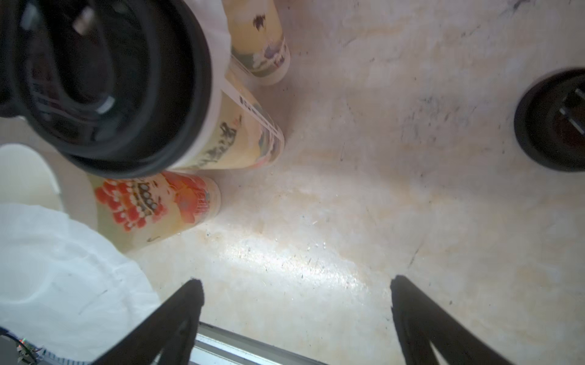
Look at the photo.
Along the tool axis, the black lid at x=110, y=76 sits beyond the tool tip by 3 centimetres.
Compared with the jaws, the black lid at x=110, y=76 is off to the left.
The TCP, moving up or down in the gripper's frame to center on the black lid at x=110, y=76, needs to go 9 centimetres up.
